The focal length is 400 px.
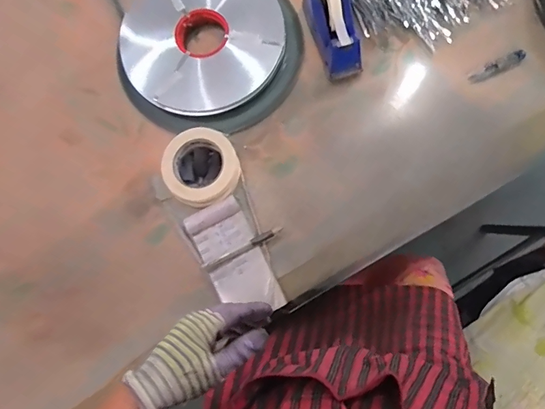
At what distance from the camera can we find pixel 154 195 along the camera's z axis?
673 millimetres

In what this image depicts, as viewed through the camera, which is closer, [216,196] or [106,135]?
[216,196]

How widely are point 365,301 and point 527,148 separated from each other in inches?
14.54

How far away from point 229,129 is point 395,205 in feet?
0.99

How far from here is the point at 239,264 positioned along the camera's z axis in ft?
2.03

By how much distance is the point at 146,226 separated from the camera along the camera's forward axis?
67.2 centimetres

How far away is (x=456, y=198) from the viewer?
2.030 feet

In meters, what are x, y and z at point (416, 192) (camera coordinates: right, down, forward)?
(0.240, -0.021, 0.640)

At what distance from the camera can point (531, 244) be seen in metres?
0.92

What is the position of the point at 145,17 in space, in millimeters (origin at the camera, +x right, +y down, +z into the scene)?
(-223, -334, 729)

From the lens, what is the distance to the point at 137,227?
67.5cm

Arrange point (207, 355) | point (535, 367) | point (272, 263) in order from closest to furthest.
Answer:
point (207, 355) < point (272, 263) < point (535, 367)

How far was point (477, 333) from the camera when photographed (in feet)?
2.43

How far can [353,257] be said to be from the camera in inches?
24.66

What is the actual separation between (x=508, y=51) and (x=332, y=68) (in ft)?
1.00

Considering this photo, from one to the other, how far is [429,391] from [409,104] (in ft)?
1.47

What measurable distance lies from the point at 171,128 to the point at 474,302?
675mm

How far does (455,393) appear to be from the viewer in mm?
452

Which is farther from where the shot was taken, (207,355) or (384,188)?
(384,188)

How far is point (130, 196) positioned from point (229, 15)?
34.0 centimetres

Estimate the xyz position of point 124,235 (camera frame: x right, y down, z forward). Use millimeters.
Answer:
(-237, 49, 674)

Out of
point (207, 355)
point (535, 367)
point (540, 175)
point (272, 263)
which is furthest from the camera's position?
point (540, 175)

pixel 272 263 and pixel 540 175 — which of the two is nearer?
pixel 272 263
